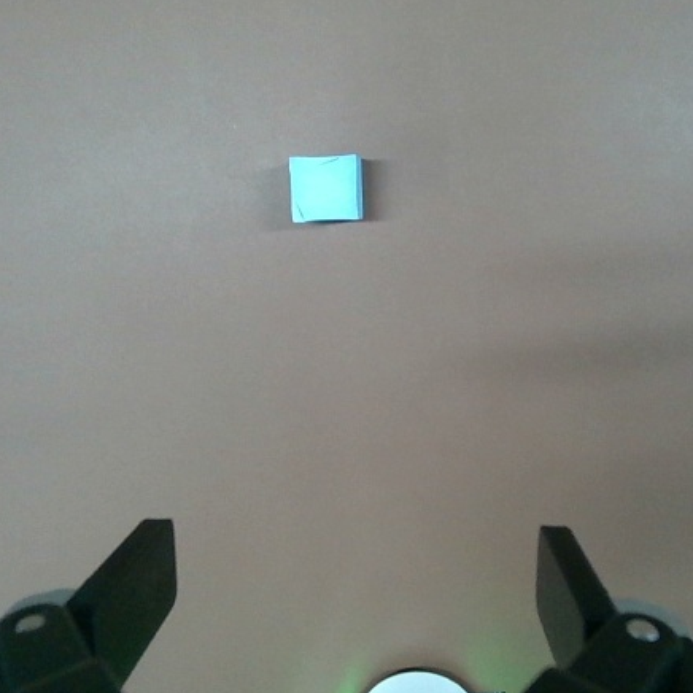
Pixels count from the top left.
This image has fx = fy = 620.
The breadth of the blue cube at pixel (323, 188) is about 3 inches.
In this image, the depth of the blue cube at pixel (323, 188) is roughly 22 inches.
